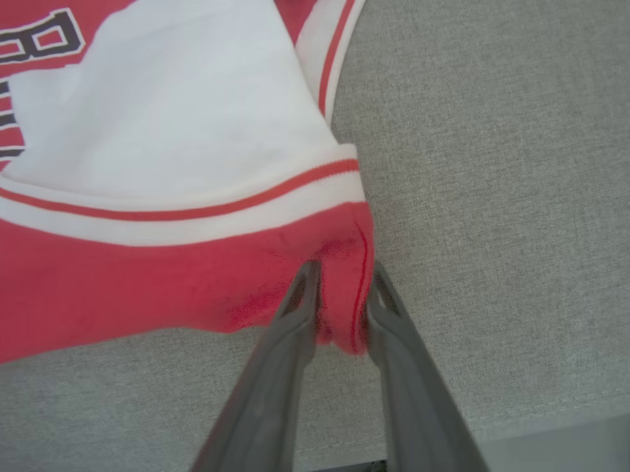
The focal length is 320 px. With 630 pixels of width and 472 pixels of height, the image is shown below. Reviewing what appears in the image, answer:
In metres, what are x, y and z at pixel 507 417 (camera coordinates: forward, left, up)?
(0.124, -0.083, -0.078)

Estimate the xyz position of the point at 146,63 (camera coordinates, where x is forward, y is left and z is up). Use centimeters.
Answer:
(15.5, 7.4, 7.6)

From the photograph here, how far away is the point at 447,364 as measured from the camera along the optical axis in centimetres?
12.8

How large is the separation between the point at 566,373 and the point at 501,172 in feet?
0.30

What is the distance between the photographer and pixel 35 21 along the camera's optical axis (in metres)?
0.17

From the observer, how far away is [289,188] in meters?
0.14

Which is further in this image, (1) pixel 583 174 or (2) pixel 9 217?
(2) pixel 9 217

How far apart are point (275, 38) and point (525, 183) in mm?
124

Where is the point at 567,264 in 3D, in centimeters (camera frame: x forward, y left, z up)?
(12.5, -10.8, -1.2)

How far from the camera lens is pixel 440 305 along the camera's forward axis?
0.13 m

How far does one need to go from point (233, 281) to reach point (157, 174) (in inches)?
2.25

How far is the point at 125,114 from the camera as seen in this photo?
0.15 metres

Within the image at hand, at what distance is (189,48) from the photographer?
0.501 ft

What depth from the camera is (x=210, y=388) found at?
14.2 centimetres

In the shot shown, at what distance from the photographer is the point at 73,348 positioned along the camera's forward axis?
154 mm

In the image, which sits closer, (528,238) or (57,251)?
(528,238)

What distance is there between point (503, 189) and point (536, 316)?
0.06 m

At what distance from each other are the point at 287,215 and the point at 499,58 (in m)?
0.12

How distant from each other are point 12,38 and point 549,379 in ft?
0.99

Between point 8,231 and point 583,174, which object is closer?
point 583,174

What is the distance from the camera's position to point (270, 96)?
143mm
